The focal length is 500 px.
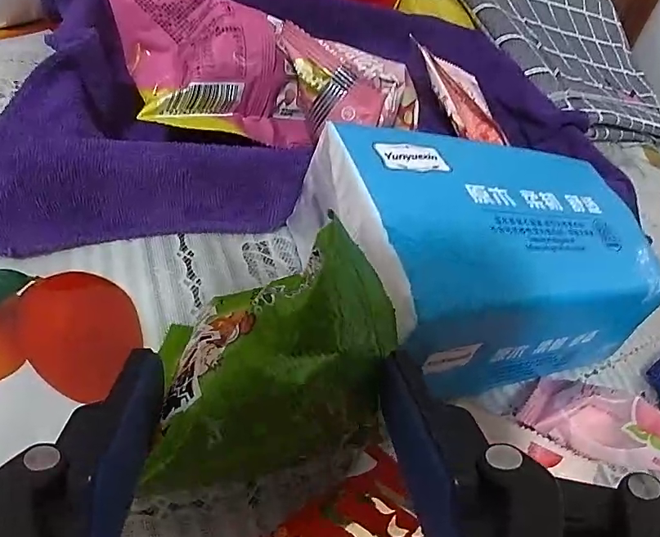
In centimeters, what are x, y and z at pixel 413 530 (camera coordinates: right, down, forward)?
(2.3, 6.8, 11.7)

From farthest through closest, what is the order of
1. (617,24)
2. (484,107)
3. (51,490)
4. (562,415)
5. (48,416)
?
(617,24) → (484,107) → (562,415) → (48,416) → (51,490)

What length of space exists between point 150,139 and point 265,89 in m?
0.060

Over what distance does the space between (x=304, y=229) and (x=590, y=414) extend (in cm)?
13.2

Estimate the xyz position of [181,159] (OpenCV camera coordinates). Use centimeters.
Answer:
(-5.3, -3.9, 17.1)

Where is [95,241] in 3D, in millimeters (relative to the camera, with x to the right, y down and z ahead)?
(-88, -9, 174)

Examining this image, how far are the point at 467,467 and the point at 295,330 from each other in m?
0.045

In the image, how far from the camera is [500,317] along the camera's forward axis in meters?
0.146

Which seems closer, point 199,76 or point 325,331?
point 325,331

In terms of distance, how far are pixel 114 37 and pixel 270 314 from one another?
0.189m

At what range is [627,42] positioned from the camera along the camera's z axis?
62.8 cm

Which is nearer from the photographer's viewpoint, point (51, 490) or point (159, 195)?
point (51, 490)

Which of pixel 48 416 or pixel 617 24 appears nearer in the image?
pixel 48 416

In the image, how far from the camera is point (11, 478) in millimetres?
62

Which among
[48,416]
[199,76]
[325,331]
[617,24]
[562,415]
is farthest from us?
[617,24]

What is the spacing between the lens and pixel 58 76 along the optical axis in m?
0.172

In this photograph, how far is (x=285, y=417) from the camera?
0.342 ft

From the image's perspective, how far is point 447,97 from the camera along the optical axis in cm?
29.9

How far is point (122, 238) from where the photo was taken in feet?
0.593

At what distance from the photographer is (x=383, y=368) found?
4.43 inches

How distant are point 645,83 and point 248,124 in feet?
1.993

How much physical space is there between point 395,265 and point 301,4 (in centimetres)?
27.7

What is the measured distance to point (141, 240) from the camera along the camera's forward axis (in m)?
0.185
